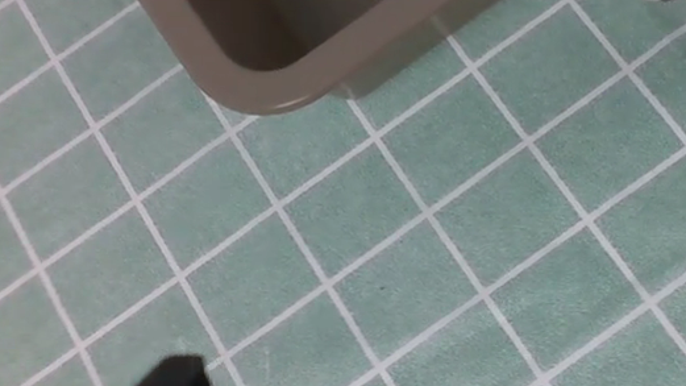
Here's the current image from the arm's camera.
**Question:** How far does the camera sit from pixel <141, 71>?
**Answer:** 0.522 metres

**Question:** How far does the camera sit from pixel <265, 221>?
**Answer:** 0.484 metres

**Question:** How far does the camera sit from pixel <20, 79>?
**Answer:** 0.539 metres

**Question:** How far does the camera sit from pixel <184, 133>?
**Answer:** 0.507 metres

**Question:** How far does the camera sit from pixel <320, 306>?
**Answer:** 0.467 metres

